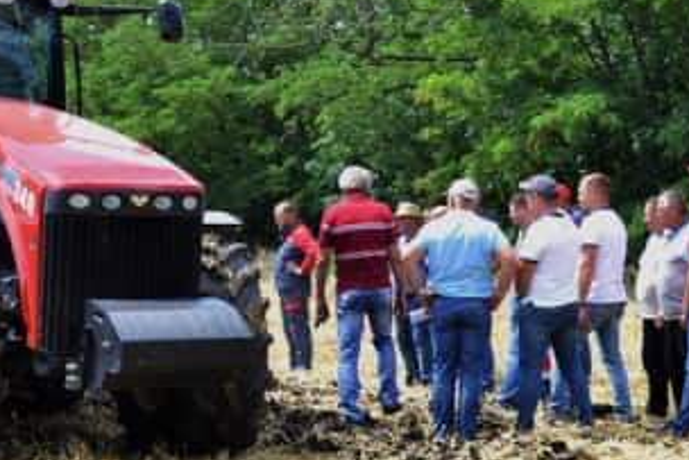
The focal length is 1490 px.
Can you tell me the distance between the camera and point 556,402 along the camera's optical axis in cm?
1014

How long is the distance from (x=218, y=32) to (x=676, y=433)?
1966 cm

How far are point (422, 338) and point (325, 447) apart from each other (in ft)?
11.0

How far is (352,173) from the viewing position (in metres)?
9.91

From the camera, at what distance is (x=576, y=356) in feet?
31.2

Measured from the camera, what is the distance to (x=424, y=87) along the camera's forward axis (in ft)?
72.7

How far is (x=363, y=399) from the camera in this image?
424 inches

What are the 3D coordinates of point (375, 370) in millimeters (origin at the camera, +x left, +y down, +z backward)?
(-256, 1187, -12680)

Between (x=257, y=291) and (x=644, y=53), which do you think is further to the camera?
(x=644, y=53)

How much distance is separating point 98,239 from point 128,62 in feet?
63.5

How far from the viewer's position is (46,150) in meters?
7.76

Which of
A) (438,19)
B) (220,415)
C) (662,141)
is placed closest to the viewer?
(220,415)

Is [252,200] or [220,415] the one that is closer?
[220,415]

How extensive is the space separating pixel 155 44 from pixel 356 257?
17.4m

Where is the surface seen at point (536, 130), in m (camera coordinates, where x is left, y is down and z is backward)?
(-2.61, -1.37, -20.63)

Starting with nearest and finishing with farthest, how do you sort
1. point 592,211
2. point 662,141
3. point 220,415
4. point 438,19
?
point 220,415 < point 592,211 < point 662,141 < point 438,19

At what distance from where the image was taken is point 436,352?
896cm

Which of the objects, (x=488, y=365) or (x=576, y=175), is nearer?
(x=488, y=365)

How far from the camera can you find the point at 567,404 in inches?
403

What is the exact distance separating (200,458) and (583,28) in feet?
46.9

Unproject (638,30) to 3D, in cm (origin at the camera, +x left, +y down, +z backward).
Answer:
(-401, -273, -2074)

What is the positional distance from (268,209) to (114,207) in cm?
2136

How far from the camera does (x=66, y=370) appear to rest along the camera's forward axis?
24.5 ft
